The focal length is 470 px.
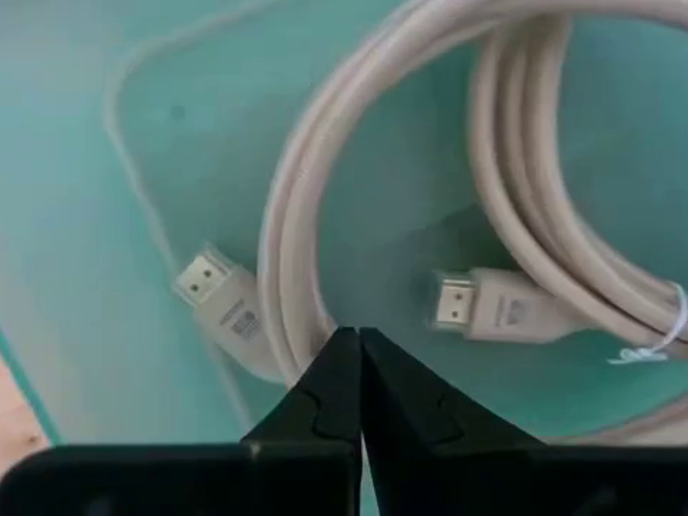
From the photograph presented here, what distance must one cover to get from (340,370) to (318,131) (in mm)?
50

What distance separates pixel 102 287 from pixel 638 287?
13.7cm

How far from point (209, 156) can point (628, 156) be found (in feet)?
0.369

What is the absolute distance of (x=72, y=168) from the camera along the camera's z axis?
12.0 centimetres

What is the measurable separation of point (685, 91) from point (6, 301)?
195mm

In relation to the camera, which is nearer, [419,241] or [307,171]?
[307,171]

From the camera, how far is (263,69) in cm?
11.9

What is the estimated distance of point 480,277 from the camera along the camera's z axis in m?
0.119

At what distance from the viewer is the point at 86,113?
0.388 feet

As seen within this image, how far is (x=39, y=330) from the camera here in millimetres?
127

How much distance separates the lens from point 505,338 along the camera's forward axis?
122 millimetres

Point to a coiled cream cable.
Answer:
(523,171)

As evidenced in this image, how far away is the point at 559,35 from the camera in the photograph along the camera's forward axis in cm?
10.3

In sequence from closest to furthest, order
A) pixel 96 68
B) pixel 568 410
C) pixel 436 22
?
1. pixel 436 22
2. pixel 96 68
3. pixel 568 410

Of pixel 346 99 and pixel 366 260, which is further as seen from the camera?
pixel 366 260

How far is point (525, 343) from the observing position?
13.5cm

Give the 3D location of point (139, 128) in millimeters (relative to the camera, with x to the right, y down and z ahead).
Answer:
(-54, -34, 119)

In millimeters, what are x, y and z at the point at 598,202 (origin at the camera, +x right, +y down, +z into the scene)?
(69, -15, 131)
